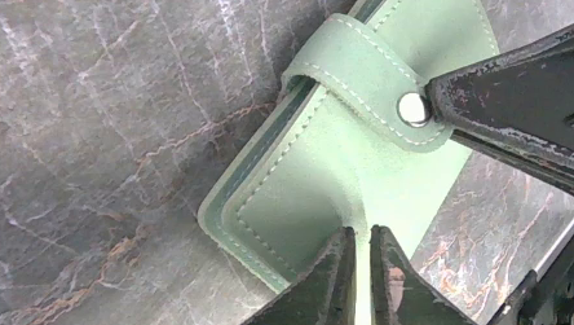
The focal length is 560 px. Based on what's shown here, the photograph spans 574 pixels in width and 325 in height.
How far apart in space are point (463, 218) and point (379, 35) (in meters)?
0.114

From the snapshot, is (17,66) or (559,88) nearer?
(17,66)

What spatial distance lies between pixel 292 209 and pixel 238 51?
1.66 inches

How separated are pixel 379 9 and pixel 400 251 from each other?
7.2cm

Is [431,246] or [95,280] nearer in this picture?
[95,280]

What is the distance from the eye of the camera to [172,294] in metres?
0.143

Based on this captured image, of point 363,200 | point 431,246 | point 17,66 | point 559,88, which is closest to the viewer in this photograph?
point 17,66

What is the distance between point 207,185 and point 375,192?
0.158 ft

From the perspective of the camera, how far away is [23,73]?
11.4cm

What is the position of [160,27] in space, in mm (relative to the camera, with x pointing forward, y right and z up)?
(130, -27, 30)

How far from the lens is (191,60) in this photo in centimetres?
13.7

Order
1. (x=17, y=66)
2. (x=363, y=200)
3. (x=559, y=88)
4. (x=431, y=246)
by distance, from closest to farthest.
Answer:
(x=17, y=66), (x=559, y=88), (x=363, y=200), (x=431, y=246)

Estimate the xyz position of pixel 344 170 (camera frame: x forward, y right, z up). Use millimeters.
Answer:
(148, 16, -2)

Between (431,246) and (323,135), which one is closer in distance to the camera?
(323,135)

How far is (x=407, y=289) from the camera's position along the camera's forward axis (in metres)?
0.096

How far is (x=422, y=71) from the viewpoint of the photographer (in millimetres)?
167

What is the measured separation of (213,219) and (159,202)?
0.043 feet

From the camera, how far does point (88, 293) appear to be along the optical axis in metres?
0.129

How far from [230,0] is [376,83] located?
0.138ft

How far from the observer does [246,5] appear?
0.473 feet

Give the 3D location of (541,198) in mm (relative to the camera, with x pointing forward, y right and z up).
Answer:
(291, 140, -20)

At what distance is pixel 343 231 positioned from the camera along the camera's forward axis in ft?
0.450

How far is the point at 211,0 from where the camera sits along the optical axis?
13.8 cm
